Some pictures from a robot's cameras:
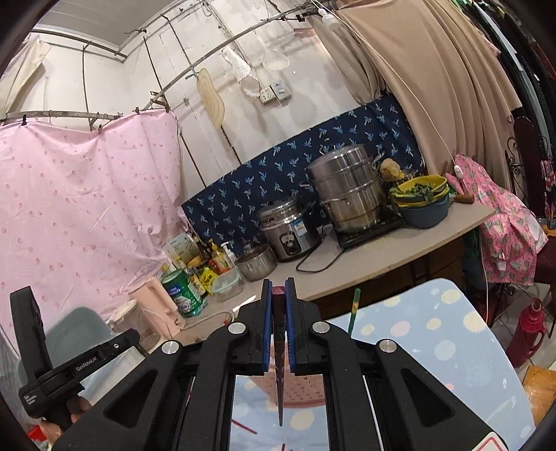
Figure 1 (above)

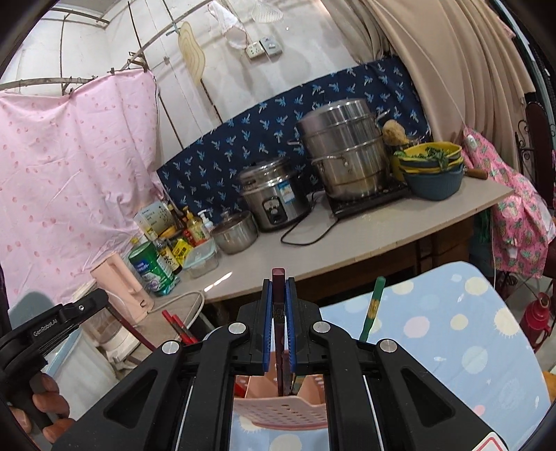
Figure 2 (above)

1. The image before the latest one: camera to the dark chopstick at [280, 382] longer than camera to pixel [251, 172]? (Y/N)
N.
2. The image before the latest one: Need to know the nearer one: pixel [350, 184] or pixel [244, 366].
Pixel [244, 366].
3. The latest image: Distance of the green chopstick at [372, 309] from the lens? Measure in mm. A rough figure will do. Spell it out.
One hundred seventy-six millimetres.
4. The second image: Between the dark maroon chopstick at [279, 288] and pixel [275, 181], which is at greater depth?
Pixel [275, 181].
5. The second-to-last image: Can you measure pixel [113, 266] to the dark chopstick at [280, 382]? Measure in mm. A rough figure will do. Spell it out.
Eight hundred ninety-four millimetres.
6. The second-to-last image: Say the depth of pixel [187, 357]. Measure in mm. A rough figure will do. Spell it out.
Sixty-three millimetres.
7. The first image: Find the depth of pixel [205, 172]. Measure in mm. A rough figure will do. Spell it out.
One thousand three hundred twelve millimetres.
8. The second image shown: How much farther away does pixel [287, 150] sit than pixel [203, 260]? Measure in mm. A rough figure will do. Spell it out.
Two hundred twenty-two millimetres.
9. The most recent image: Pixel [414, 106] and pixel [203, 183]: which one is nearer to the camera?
Pixel [414, 106].
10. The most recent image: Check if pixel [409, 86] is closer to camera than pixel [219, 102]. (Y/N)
Y.
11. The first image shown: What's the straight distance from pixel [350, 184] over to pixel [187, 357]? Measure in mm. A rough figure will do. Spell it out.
Seven hundred seventy-seven millimetres.
